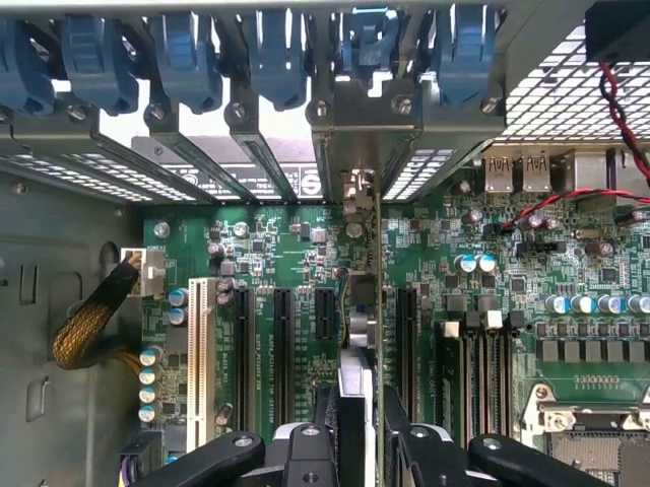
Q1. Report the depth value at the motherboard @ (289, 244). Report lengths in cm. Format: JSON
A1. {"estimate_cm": 20.8}

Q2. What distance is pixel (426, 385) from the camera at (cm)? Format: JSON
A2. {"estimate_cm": 20.1}

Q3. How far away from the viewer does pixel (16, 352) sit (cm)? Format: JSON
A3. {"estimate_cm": 13.7}

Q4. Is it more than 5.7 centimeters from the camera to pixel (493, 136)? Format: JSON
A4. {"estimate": true}

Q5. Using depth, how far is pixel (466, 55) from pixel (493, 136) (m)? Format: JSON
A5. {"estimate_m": 0.025}

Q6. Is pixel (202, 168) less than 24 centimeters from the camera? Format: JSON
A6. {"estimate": true}

